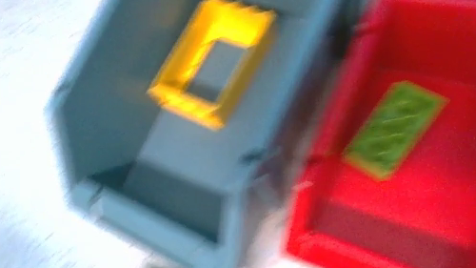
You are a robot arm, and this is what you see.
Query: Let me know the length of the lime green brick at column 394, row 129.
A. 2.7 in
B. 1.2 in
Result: A
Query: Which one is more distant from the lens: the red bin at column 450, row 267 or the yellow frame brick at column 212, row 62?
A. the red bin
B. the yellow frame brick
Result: B
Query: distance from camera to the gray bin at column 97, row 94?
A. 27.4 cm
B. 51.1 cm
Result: A
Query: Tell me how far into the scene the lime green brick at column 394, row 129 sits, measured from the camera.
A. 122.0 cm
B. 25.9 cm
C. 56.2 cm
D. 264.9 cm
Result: B
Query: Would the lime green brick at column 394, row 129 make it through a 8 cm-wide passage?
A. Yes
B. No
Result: A
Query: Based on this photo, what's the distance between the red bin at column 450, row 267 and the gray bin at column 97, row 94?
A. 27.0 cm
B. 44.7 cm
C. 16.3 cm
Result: A
